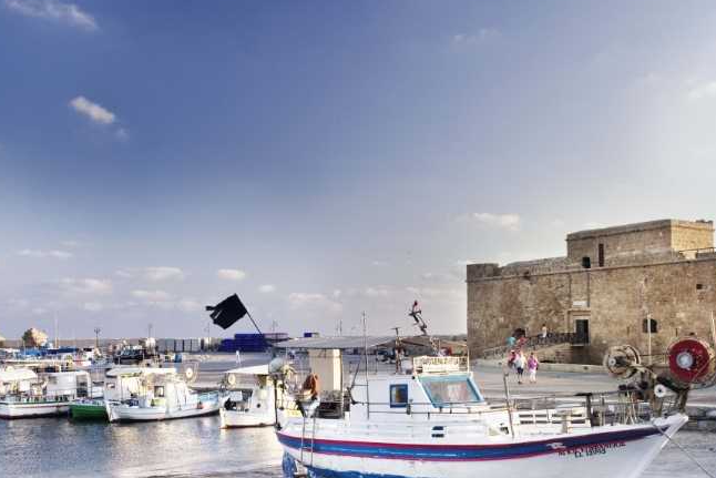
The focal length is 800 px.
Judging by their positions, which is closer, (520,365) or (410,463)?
(410,463)

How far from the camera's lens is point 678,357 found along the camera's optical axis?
11.0m

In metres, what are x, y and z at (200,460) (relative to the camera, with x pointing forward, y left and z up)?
(23.77, 4.59, -6.45)

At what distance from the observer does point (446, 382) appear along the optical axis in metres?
13.4

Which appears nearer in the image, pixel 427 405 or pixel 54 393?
pixel 427 405

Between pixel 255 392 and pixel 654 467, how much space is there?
65.0 ft

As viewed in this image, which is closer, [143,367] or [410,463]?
[410,463]

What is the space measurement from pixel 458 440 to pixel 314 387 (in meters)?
4.36

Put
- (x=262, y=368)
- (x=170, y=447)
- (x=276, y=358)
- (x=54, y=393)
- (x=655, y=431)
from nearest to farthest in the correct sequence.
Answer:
(x=655, y=431), (x=276, y=358), (x=170, y=447), (x=262, y=368), (x=54, y=393)

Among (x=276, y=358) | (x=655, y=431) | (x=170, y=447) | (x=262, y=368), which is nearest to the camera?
(x=655, y=431)

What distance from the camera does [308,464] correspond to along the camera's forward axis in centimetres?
1507

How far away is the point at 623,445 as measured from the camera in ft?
37.4

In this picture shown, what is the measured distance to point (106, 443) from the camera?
30.5 m

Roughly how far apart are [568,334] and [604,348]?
7.34ft

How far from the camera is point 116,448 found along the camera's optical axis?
28.9 m

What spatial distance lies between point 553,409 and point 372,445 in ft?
9.94

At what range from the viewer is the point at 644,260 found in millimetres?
36187

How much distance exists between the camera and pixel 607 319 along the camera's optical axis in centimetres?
3774

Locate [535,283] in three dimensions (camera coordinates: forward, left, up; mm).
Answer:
(41978, -9340, -2328)

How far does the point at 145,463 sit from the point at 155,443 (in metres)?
5.04

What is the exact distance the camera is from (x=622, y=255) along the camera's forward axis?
37326 mm

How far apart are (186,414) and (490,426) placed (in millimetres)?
26861

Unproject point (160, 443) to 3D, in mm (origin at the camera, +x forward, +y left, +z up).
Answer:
(29754, 7192, -7416)
